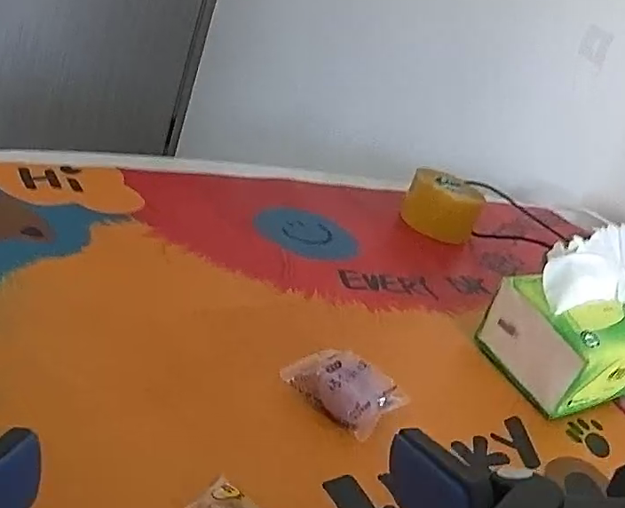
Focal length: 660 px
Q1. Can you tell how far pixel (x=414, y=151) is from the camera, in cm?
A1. ~125.3 centimetres

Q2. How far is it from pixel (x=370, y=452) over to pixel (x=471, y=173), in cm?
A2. ~85.9 centimetres

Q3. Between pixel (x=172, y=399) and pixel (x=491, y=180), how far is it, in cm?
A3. ~87.7 centimetres

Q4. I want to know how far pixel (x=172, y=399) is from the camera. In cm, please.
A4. ~33.4 centimetres

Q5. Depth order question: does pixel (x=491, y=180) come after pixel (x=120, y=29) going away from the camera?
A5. no

